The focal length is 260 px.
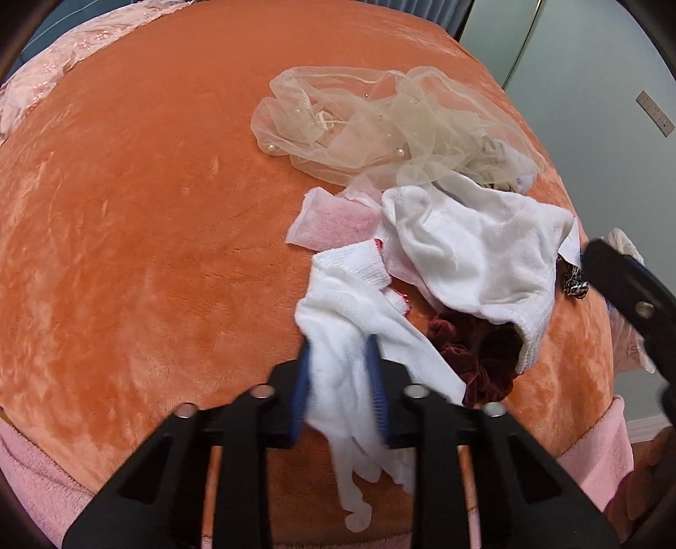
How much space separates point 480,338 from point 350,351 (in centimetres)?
6.9

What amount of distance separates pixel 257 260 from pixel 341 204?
5.9 centimetres

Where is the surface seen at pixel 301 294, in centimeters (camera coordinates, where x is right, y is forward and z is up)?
(-1.9, 13.8, -1.0)

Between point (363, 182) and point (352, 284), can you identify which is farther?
point (363, 182)

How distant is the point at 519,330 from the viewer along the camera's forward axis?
89 mm

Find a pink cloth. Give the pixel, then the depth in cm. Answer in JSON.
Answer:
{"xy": [334, 220], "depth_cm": 15.0}

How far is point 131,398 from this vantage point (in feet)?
0.311

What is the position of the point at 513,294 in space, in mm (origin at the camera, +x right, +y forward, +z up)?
(79, 98, -9)

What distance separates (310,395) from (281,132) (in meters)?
0.163

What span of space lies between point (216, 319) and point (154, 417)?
66 mm

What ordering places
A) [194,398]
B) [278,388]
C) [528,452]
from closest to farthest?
[528,452] → [278,388] → [194,398]

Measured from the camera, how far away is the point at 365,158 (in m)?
0.155

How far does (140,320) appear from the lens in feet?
0.373

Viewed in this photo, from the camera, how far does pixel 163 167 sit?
0.160m

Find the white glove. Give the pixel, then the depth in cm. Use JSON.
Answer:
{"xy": [351, 321], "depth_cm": 12.2}

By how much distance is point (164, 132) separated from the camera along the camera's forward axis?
177 mm

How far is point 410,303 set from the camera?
14.3cm

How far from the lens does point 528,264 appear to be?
0.095 metres

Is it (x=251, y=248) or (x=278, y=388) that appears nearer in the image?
(x=278, y=388)
